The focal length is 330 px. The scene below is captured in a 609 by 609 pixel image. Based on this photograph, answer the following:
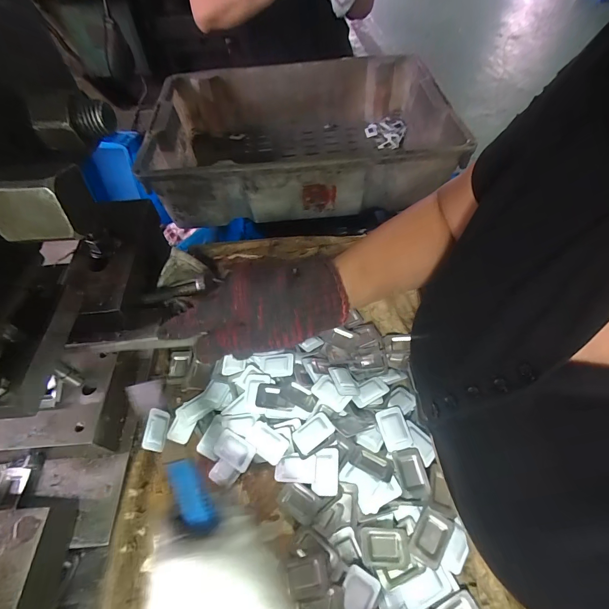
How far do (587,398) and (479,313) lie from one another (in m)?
0.081

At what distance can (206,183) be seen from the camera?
0.569 metres

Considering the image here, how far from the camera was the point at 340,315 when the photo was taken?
0.314m

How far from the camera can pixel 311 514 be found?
29.1 centimetres

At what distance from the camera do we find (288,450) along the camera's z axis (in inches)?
12.94

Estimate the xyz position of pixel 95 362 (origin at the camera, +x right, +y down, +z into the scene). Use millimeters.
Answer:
(-204, 57, 324)

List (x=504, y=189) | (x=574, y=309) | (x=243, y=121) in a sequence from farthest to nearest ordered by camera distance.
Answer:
(x=243, y=121) > (x=504, y=189) > (x=574, y=309)

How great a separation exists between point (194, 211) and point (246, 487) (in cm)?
49.3

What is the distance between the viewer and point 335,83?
0.792m

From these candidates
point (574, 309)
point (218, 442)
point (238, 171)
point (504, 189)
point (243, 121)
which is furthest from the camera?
point (243, 121)

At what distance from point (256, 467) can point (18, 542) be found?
18.4 cm

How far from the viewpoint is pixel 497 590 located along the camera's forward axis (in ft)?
0.769

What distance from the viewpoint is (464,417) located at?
24.2cm

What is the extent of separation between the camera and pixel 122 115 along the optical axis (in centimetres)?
140.9

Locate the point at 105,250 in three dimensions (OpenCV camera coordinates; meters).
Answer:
(-0.249, -0.067, 0.415)

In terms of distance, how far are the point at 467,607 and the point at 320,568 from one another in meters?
0.115

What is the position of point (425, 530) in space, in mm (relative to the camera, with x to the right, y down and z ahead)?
(104, 194, 286)

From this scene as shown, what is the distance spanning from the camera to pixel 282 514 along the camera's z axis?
11.94 inches

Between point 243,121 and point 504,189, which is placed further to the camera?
point 243,121

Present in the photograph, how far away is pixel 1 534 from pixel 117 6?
1438 millimetres

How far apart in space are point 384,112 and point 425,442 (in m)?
0.797

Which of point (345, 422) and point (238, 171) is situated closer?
point (345, 422)

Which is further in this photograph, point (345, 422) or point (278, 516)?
point (345, 422)
